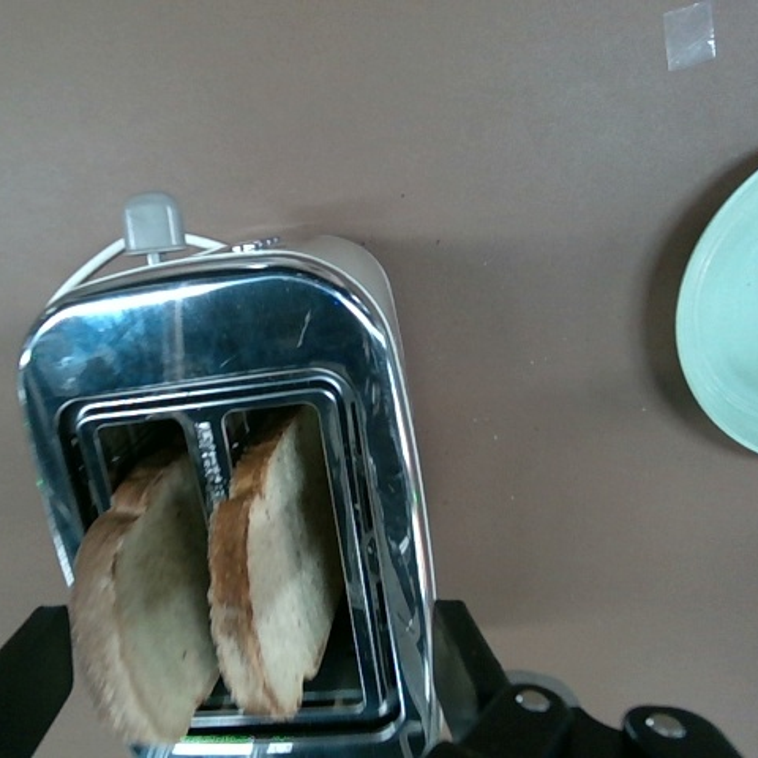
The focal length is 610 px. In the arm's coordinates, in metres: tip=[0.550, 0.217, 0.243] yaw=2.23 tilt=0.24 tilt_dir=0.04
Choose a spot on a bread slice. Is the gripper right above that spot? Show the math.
Bread slice: pixel (273, 537)
Spot straight below the gripper: (293, 494)
Gap right in the image ≈ -0.005 m
Gap up in the image ≈ -0.009 m
Image right, in the arm's axes = (cos(yaw), sin(yaw)) = (cos(2.23), sin(2.23)) = (-0.612, 0.790)
Image up, in the arm's axes = (-sin(yaw), cos(yaw)) = (-0.790, -0.612)
Move = gap right × image right + gap up × image up = -0.005 × (-0.612, 0.790) + (-0.009) × (-0.790, -0.612) = (0.010, 0.002) m
Target = tip + move = (0.550, 0.217) + (0.010, 0.002) = (0.560, 0.219) m
Length of the move = √(0.010² + 0.002²) = 0.010 m
Lined up (within 0.02 m)? 0.010 < 0.02, so yes
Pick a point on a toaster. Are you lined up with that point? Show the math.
Toaster: pixel (185, 346)
Spot straight below the gripper: (293, 494)
Gap right in the image ≈ -0.037 m
Gap up in the image ≈ 0.058 m
Image right, in the arm's axes = (cos(yaw), sin(yaw)) = (cos(2.23), sin(2.23)) = (-0.612, 0.790)
Image up, in the arm's axes = (-sin(yaw), cos(yaw)) = (-0.790, -0.612)
Move = gap right × image right + gap up × image up = -0.037 × (-0.612, 0.790) + 0.058 × (-0.790, -0.612) = (-0.023, -0.065) m
Target = tip + move = (0.550, 0.217) + (-0.023, -0.065) = (0.527, 0.152) m
Length of the move = √((-0.023)² + (-0.065)²) = 0.069 m
Lined up (within 0.02 m)? 0.069 ≥ 0.02, so no
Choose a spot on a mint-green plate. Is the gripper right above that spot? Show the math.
Mint-green plate: pixel (736, 299)
Spot straight below the gripper: (293, 494)
Gap right in the image ≈ 0.238 m
Gap up in the image ≈ 0.049 m
Image right, in the arm's axes = (cos(yaw), sin(yaw)) = (cos(2.23), sin(2.23)) = (-0.612, 0.790)
Image up, in the arm's axes = (-sin(yaw), cos(yaw)) = (-0.790, -0.612)
Move = gap right × image right + gap up × image up = 0.238 × (-0.612, 0.790) + 0.049 × (-0.790, -0.612) = (-0.184, 0.158) m
Target = tip + move = (0.550, 0.217) + (-0.184, 0.158) = (0.366, 0.375) m
Length of the move = √((-0.184)² + 0.158²) = 0.243 m
Lined up (within 0.02 m)? 0.243 ≥ 0.02, so no
